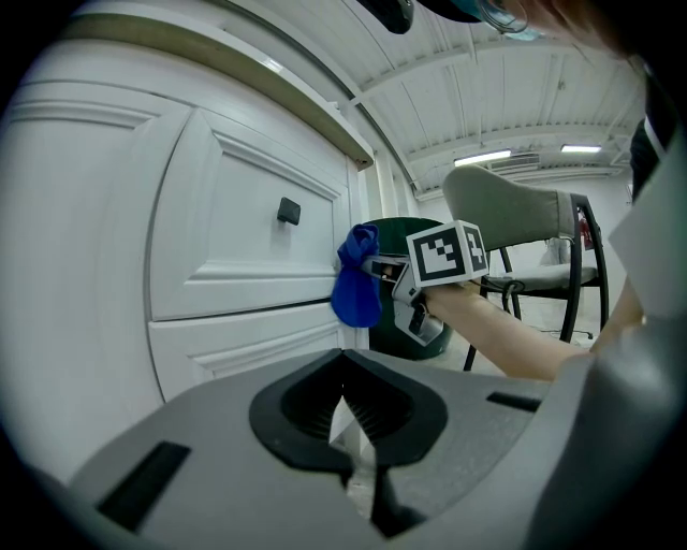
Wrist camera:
- How much farther away does the surface at x=440, y=160 sit than the surface at x=254, y=251? Use m. Leave out the unit.
= 2.65
- How much farther away does the surface at x=424, y=215 sit than the surface at x=378, y=170? Use m. Leave out the unit.
= 1.29
- How much farther away does the surface at x=434, y=192 sit than the surface at x=288, y=203? Use m. Leave out the unit.
= 3.37
- Depth estimate for the surface at x=368, y=130, please. Use m. Leave out the unit.
= 2.03
- Between the surface at x=288, y=203 and the surface at x=368, y=130, what's the distance? Use m. Leave out the unit.
= 2.83
